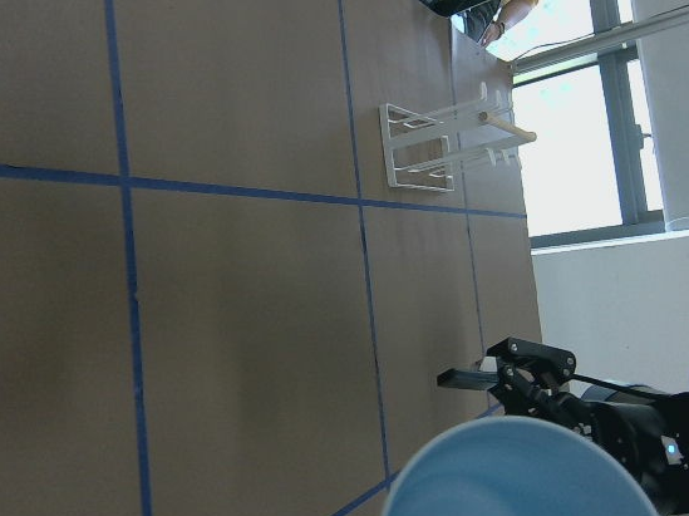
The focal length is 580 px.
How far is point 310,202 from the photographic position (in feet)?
2.462

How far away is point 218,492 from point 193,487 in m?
0.034

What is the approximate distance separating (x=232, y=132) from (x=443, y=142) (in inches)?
22.68

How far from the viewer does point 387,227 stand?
90.6cm

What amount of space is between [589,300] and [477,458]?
8.365 ft

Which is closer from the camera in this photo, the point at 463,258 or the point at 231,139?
the point at 231,139

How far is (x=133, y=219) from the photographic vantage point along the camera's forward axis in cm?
52.6

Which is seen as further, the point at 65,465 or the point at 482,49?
the point at 482,49

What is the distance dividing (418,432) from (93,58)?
695 millimetres

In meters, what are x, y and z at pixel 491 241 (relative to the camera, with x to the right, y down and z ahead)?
(0.322, -0.036, 1.283)

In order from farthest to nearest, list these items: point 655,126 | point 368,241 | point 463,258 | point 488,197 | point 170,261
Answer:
1. point 655,126
2. point 488,197
3. point 463,258
4. point 368,241
5. point 170,261

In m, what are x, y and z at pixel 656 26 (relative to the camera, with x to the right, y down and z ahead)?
(0.712, -0.527, 1.322)

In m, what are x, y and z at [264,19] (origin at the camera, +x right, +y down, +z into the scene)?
(-0.099, -0.295, 0.713)

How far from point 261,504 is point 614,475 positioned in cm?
46.7

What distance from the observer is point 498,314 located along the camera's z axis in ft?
4.162

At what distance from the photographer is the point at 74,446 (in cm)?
46.0

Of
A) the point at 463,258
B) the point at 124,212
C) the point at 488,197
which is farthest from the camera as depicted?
the point at 488,197

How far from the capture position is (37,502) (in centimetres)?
43.1

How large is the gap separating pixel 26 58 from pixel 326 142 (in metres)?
0.409

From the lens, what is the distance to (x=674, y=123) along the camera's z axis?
2.384 meters

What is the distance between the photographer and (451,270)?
1.089 meters

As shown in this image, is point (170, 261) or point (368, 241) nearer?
point (170, 261)

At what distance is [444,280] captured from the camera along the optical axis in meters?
1.063
